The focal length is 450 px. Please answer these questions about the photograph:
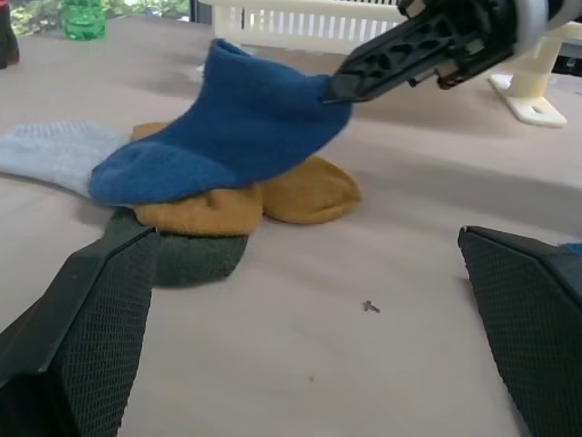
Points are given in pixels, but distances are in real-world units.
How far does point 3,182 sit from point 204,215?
143mm

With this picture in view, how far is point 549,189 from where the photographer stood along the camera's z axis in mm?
323

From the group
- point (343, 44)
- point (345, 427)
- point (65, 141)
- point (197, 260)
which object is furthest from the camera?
point (343, 44)

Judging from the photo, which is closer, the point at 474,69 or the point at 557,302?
the point at 557,302

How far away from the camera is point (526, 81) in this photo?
48.1 centimetres

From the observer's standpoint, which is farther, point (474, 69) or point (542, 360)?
point (474, 69)

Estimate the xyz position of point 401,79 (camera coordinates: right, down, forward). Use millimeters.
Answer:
(56, -71, 229)

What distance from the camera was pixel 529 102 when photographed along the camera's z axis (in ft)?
1.562

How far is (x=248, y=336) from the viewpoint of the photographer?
0.189 m

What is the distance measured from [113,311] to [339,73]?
191mm

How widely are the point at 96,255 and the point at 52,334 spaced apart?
19 mm

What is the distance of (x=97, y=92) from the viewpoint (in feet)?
1.404

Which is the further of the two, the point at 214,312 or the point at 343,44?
the point at 343,44

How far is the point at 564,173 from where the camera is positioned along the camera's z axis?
35.0 cm

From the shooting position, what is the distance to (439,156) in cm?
36.0

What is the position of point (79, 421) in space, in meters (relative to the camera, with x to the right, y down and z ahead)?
(-0.030, 0.029, 0.062)

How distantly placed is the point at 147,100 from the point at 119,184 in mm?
210

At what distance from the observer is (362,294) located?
21.7 centimetres

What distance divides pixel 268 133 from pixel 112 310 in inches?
7.27

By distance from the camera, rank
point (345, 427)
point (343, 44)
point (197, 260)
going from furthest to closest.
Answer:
point (343, 44)
point (197, 260)
point (345, 427)

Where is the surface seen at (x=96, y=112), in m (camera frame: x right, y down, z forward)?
(-0.172, -0.094, 0.386)

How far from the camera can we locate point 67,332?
0.061 m

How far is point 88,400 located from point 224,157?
19.9 centimetres
